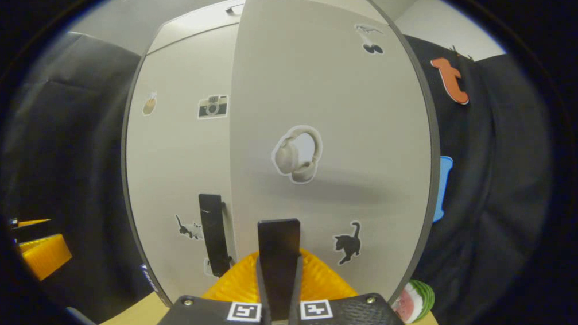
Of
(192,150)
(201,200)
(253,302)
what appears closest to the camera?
(253,302)

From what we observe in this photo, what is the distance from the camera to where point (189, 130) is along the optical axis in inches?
9.42

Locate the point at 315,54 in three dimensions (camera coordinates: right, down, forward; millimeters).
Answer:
(32, -139, 174)

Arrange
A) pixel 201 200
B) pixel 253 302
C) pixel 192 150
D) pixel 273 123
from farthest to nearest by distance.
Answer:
pixel 192 150, pixel 201 200, pixel 273 123, pixel 253 302

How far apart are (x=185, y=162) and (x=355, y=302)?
27.0 centimetres

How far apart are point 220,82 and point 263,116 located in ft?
0.436

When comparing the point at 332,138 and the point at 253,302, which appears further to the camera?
the point at 332,138

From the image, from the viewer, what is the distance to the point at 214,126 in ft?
0.773

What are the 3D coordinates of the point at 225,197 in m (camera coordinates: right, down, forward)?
(-0.086, 0.053, 0.234)

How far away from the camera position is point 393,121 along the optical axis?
185 millimetres

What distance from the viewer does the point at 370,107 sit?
0.181 meters

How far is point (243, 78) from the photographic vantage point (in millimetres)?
167

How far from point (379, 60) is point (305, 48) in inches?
3.83

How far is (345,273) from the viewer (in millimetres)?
186

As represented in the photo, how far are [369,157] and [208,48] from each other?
12.28 inches

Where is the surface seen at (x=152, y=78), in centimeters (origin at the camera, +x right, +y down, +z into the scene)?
(-25.5, -19.4, 24.8)

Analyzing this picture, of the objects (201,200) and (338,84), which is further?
(201,200)

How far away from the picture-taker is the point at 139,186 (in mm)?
253

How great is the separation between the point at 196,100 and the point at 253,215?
208mm

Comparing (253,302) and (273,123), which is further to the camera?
(273,123)

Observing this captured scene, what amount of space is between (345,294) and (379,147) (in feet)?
0.536

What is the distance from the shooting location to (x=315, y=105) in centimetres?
17.3

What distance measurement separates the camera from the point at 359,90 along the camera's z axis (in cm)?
17.9
